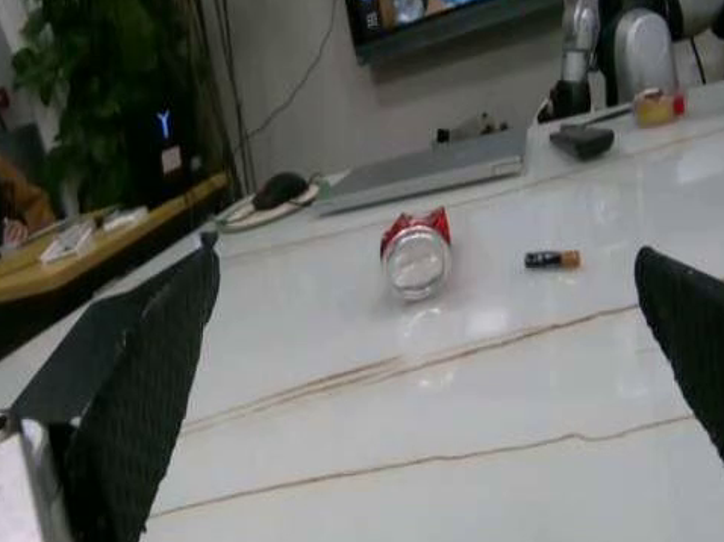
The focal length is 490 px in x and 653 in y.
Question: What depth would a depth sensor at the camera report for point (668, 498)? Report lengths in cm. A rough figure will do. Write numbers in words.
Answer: Twenty-one centimetres

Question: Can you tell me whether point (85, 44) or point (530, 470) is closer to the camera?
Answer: Point (530, 470)

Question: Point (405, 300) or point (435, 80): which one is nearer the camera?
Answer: Point (405, 300)

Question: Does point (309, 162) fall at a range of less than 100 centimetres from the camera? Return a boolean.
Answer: False

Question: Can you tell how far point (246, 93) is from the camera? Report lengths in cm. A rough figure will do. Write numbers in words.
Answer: Two hundred eighty-five centimetres

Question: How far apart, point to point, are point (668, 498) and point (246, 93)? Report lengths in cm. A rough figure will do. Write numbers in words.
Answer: Two hundred eighty-nine centimetres

